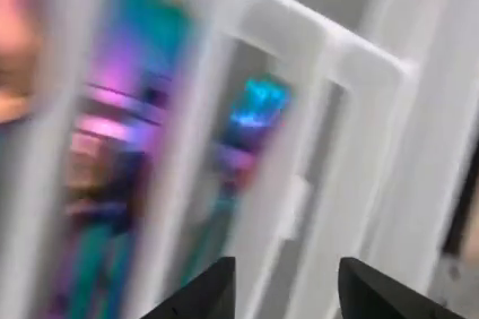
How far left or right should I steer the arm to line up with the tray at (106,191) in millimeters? 87 left
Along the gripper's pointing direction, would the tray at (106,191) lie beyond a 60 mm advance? yes
